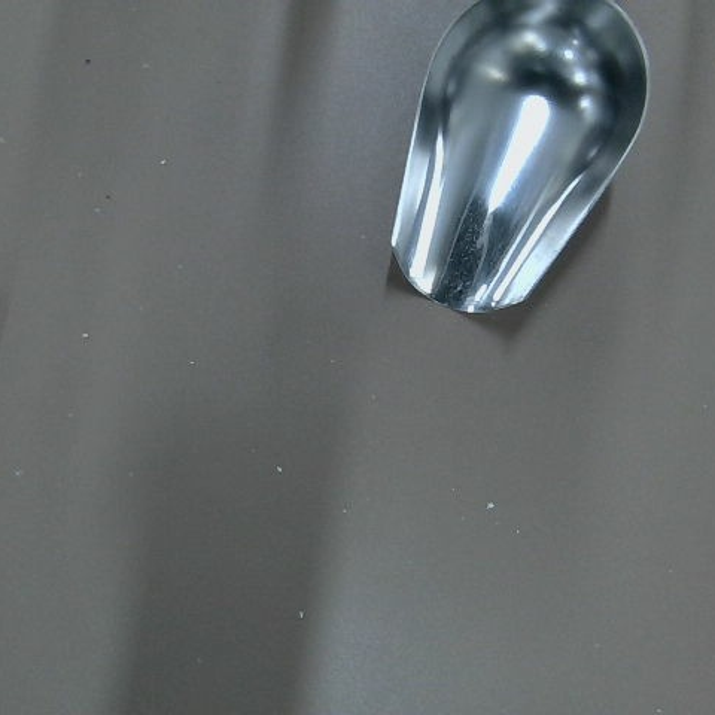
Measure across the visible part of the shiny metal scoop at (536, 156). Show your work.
True size ≈ 9.2 cm
Edge pixels: (414, 128), (614, 174)
Size in the image = sqrt((614 - 414)^2 + (174 - 128)^2) = 205 px
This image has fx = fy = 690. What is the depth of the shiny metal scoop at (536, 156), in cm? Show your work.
Distance = focal length * true size / size in the image = 690 * 9.2 / 205 = 31.0 cm
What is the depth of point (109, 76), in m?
0.354
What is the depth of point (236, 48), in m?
0.353
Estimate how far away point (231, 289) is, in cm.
34.2
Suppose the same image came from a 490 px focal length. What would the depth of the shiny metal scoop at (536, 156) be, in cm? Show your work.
Distance = focal length * true size / size in the image = 490 * 9.2 / 205 = 22.0 cm
